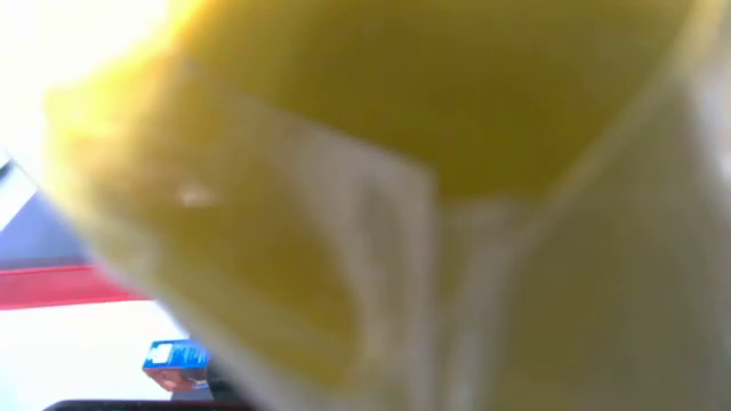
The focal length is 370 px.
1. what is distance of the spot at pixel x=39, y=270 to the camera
35.7 centimetres
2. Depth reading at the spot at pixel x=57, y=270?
35.3 centimetres
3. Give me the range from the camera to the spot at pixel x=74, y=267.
34.9 centimetres
